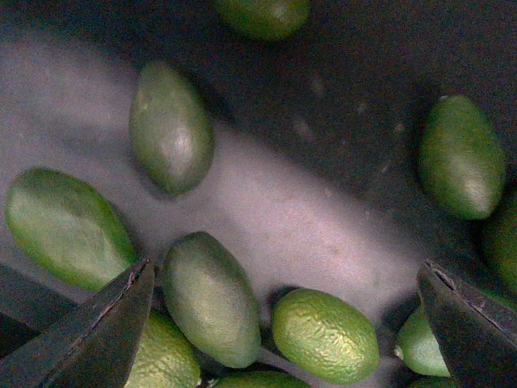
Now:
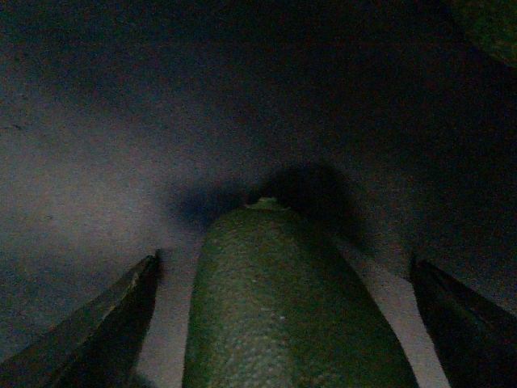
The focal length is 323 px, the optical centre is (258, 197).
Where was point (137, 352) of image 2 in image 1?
on the gripper
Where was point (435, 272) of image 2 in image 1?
on the gripper
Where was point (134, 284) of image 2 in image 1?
on the gripper
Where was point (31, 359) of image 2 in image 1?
on the gripper
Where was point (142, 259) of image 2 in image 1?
on the gripper
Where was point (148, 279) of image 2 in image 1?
on the gripper
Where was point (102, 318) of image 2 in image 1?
on the gripper
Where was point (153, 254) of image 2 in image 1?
on the gripper
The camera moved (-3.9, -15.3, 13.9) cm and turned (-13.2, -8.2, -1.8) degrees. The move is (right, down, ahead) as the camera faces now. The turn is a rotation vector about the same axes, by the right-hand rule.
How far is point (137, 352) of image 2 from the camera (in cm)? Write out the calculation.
Match in image 1: it moves with the camera, so can't triangulate
Depth ~ 8.8 cm
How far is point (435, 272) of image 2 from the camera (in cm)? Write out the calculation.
Match in image 1: it moves with the camera, so can't triangulate
Depth ~ 9.4 cm
